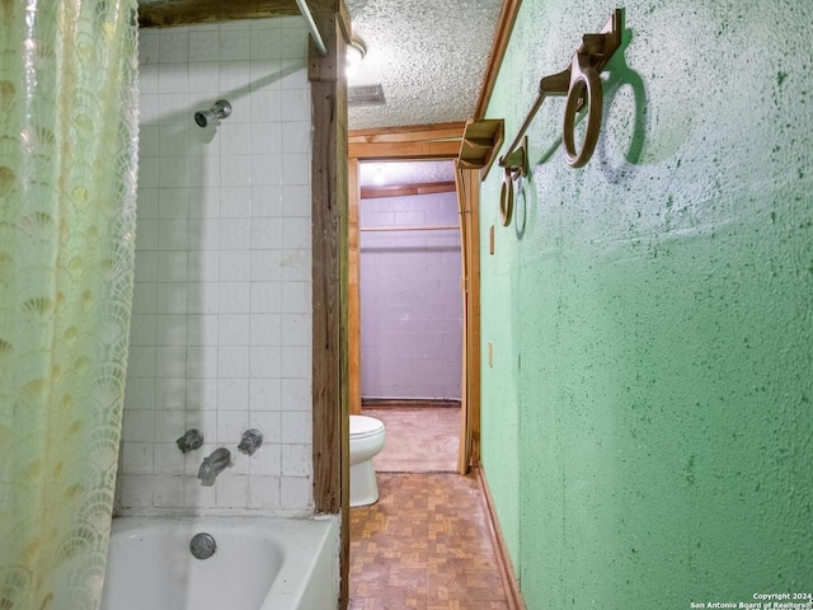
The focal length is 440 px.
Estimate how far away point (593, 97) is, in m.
0.754
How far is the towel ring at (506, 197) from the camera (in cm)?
159.4
